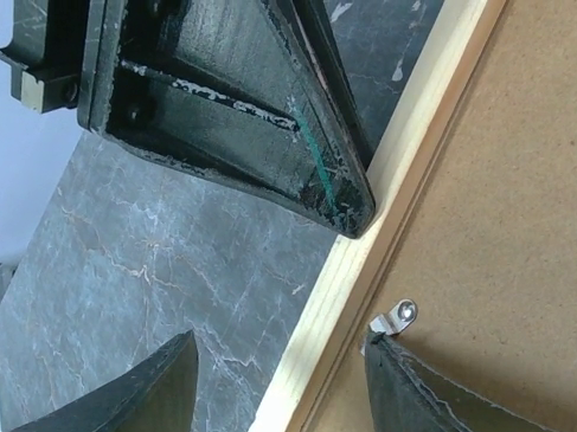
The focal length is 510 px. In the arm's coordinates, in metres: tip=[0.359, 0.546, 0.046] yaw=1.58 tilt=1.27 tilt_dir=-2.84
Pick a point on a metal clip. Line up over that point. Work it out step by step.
Metal clip: at (391, 322)
Spot straight below the gripper: (316, 349)
Gap right in the picture: about 0.023 m
Gap up in the picture: about 0.006 m
Picture right, in the arm's axes = (cos(yaw), sin(yaw)) = (cos(1.58), sin(1.58)) = (-0.009, 1.000)
Picture up, in the arm's axes = (-sin(yaw), cos(yaw)) = (-1.000, -0.009)
Move = gap right * picture right + gap up * picture up = 0.023 * (-0.009, 1.000) + 0.006 * (-1.000, -0.009) = (-0.006, 0.023) m
New position = tip + move = (0.359, 0.546) + (-0.006, 0.023) = (0.353, 0.569) m
Distance to move = sqrt((-0.006)^2 + 0.023^2) = 0.024 m
Already lined up (within 0.02 m)? 0.024 >= 0.02, so no
